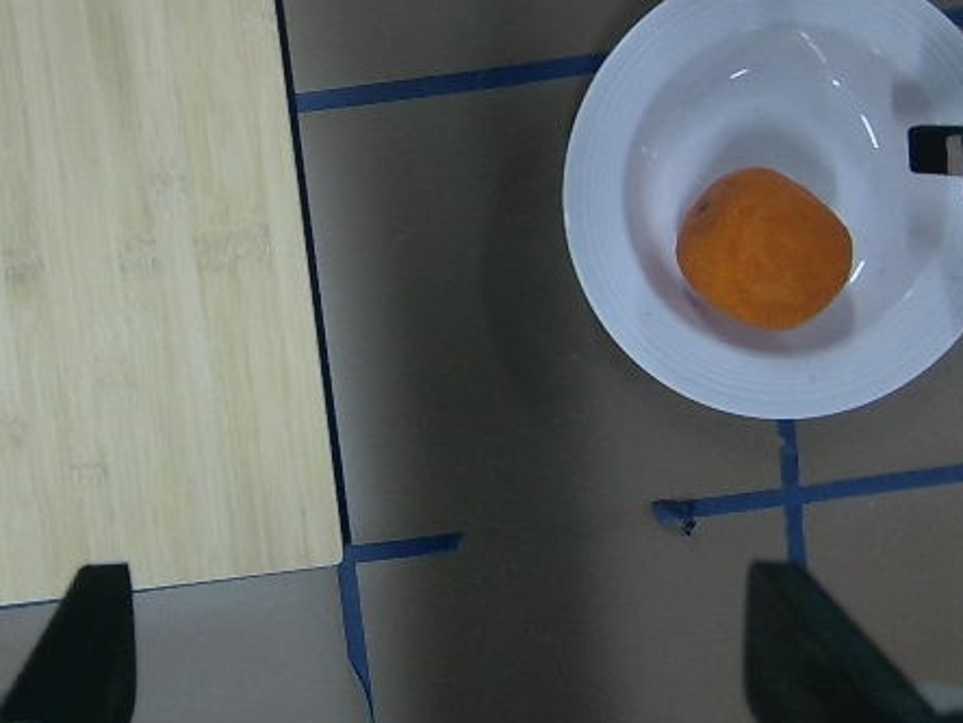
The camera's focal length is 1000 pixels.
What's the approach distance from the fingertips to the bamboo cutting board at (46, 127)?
13.8 in forward.

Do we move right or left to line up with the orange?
My answer: right.

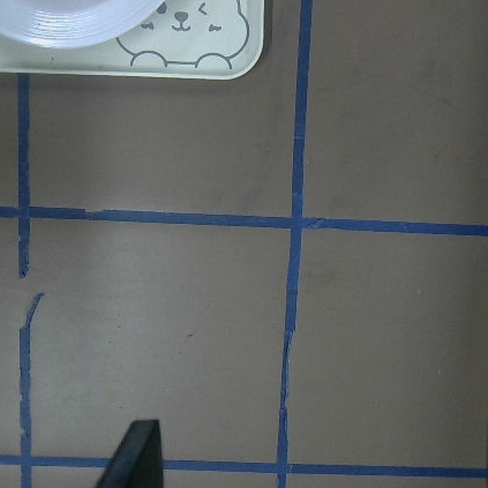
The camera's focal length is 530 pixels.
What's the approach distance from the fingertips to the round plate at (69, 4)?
12.4 in forward.

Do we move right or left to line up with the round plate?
My answer: left.

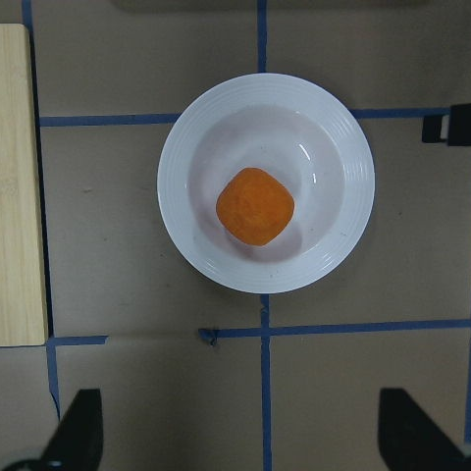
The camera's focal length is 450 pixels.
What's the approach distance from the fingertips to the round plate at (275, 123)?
12.9 in forward.

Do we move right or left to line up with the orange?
My answer: right.

